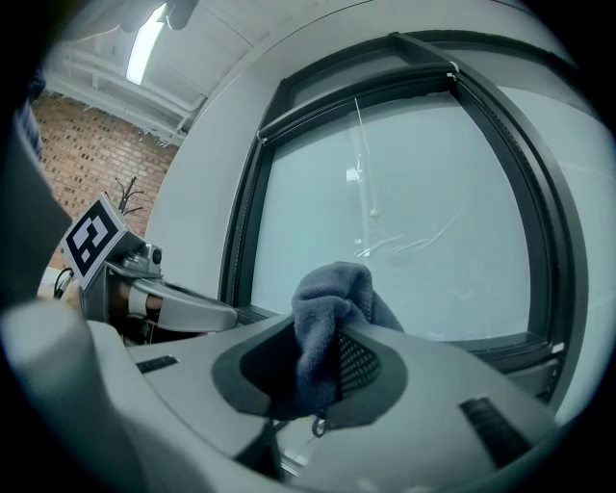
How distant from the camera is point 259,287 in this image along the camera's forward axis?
0.49 metres

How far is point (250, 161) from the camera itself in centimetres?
59.2

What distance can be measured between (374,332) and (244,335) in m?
0.07

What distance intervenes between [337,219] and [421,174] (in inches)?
9.45

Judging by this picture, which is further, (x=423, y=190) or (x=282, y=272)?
(x=282, y=272)

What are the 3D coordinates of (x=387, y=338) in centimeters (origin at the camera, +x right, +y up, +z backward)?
(4.0, -4.8, -6.1)

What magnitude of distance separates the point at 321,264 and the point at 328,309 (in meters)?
0.29

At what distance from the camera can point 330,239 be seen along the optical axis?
379mm

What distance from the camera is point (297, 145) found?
0.56 metres

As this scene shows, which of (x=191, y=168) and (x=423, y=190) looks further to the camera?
(x=191, y=168)

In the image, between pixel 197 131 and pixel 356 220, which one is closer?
pixel 356 220

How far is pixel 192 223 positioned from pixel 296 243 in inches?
15.06

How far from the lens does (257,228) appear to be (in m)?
0.55

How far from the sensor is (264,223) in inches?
21.78

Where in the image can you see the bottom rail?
[500, 348]

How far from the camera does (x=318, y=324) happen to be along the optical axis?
86mm

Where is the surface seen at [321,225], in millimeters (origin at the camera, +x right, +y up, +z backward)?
(36, 52, -403)

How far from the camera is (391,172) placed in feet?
1.06
